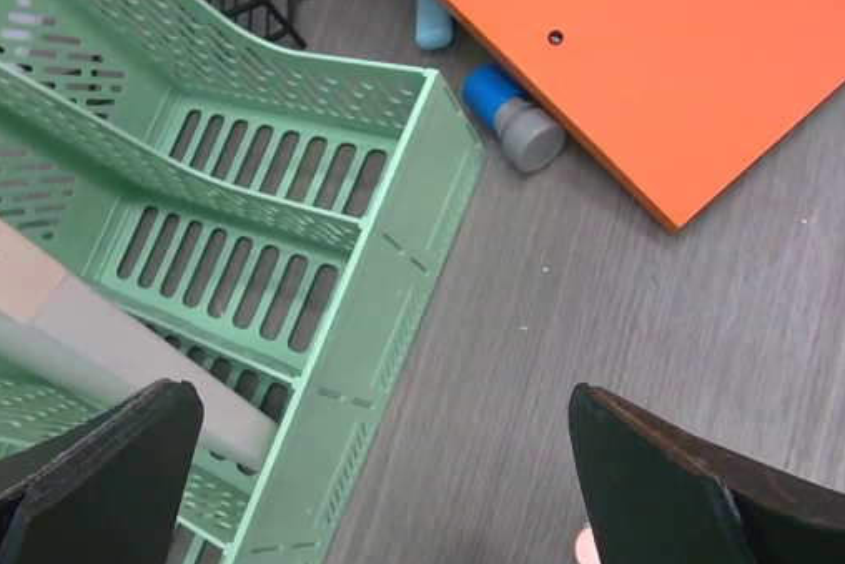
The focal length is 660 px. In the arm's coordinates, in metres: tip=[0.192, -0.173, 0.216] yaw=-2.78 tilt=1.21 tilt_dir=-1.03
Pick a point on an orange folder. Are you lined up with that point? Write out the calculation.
Orange folder: at (681, 40)
Spot straight below the gripper: (549, 462)
Gap right in the image ~ 0.085 m
Gap up in the image ~ 0.200 m
Image right, in the arm's axes = (cos(yaw), sin(yaw)) = (cos(-2.78), sin(-2.78)) = (-0.935, -0.354)
Image up, in the arm's axes = (-sin(yaw), cos(yaw)) = (0.354, -0.935)
Move = gap right * image right + gap up * image up = 0.085 * (-0.935, -0.354) + 0.200 * (0.354, -0.935) = (-0.009, -0.217) m
Goal = tip + move = (0.192, -0.173) + (-0.009, -0.217) = (0.183, -0.390) m
Length of the move = sqrt((-0.009)**2 + (-0.217)**2) = 0.217 m
Lined up (within 0.02 m)? 0.217 >= 0.02, so no
